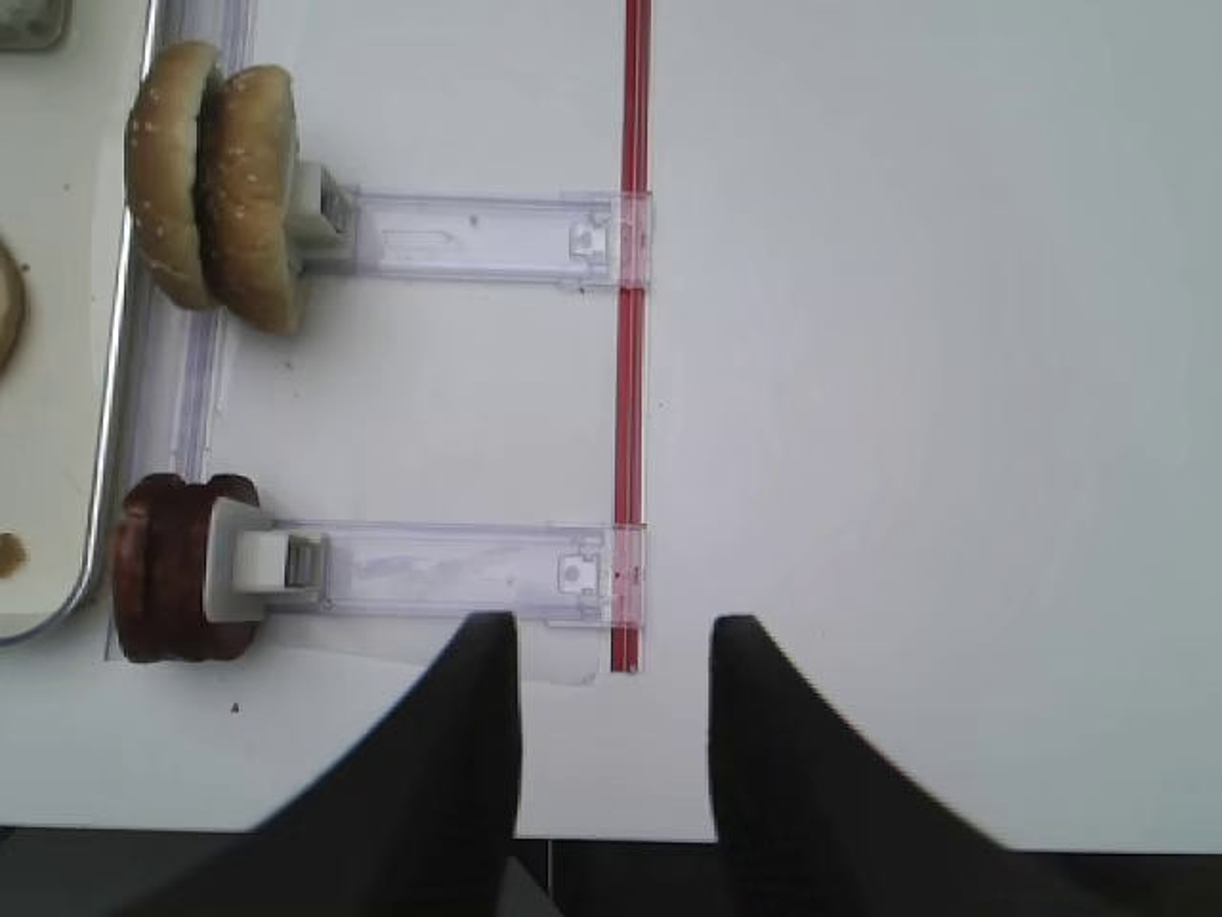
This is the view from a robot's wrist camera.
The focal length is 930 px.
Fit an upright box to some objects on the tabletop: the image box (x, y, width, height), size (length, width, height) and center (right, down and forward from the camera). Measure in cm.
clear plastic rail: [204, 501, 441, 126]; [13.8, 3.6, 5.3]; [-5.6, 3.8, 32.3] cm

